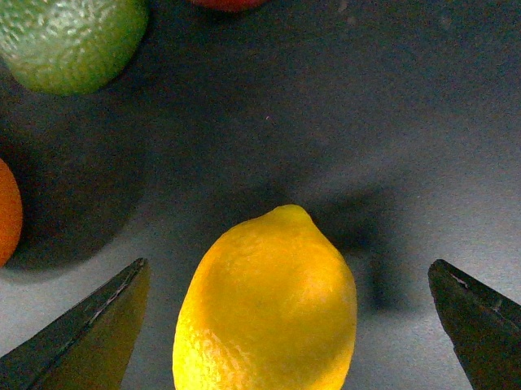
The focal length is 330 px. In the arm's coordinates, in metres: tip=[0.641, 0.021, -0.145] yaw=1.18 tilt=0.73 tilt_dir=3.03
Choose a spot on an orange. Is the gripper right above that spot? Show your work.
Orange: at (6, 212)
Going straight down, the gripper lands at: (286, 271)
Offset right in the picture ≈ -0.149 m
Offset up in the picture ≈ 0.024 m
Picture right, in the arm's axes = (cos(yaw), sin(yaw)) = (cos(1.18), sin(1.18)) = (0.381, 0.925)
Picture up, in the arm's axes = (-sin(yaw), cos(yaw)) = (-0.925, 0.381)
Move = offset right * picture right + offset up * picture up = -0.149 * (0.381, 0.925) + 0.024 * (-0.925, 0.381) = (-0.079, -0.129) m
Goal = tip + move = (0.641, 0.021) + (-0.079, -0.129) = (0.562, -0.108) m
Distance to move = sqrt((-0.079)^2 + (-0.129)^2) = 0.151 m
Lined up (within 0.02 m)? 0.151 >= 0.02, so no
